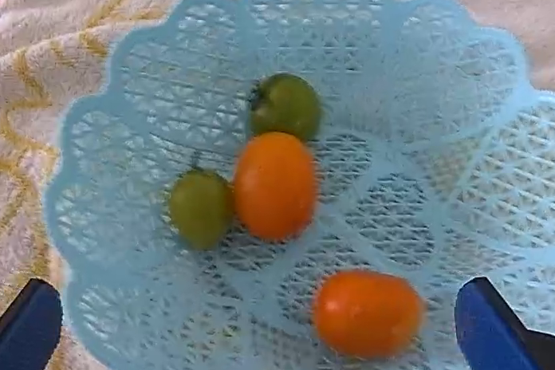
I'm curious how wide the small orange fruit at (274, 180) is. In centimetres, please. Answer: around 3.3 cm
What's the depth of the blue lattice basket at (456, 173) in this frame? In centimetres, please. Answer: around 21.8 cm
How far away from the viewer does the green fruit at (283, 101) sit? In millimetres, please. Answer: around 214 mm
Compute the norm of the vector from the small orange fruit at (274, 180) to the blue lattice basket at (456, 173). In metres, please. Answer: around 0.092 m
